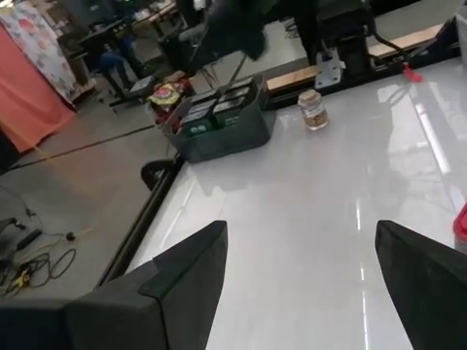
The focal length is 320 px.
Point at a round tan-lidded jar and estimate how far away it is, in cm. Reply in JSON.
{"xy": [311, 103], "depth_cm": 51.9}
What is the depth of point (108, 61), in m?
4.372
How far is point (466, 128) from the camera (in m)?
0.410
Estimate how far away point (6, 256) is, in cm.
253.3
